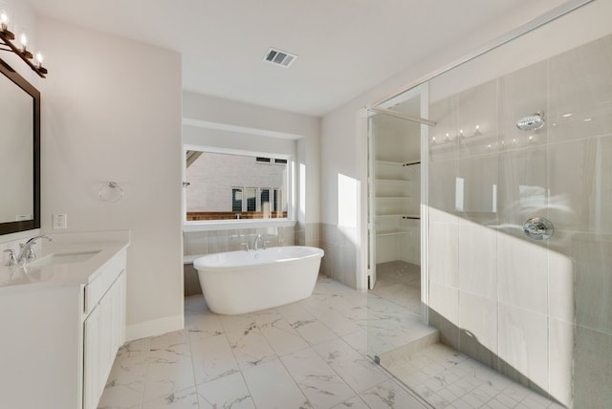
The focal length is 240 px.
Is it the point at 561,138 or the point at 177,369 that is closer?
the point at 561,138

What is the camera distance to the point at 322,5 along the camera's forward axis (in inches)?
69.6

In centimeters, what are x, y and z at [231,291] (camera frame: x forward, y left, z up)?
(255, 77, -91)

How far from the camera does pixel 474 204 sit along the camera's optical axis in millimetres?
1952

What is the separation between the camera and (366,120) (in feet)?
10.6

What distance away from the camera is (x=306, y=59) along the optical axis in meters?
2.45

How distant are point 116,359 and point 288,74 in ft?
10.1

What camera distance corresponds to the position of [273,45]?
2.22 meters

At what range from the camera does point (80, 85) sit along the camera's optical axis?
6.56 feet

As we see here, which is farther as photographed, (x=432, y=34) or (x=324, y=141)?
(x=324, y=141)

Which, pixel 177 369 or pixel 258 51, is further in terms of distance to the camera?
pixel 258 51

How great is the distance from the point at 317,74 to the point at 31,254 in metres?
2.79

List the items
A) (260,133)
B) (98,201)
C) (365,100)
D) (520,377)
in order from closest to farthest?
1. (520,377)
2. (98,201)
3. (365,100)
4. (260,133)

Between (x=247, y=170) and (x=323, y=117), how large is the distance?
1.52 meters

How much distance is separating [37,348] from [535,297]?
2.73m

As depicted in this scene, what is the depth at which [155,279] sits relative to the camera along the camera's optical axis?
2.25m

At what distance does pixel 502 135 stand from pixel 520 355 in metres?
1.55

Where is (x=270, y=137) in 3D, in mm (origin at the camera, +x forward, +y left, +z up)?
(3982, 585, 1100)

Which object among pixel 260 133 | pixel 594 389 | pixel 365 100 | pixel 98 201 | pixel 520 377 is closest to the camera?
pixel 594 389

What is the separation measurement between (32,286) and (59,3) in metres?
2.04

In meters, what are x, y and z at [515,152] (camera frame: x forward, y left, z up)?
(1.70, -1.46, 0.36)

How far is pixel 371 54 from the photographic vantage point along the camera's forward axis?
2369 mm

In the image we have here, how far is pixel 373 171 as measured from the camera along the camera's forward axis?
3.23 metres
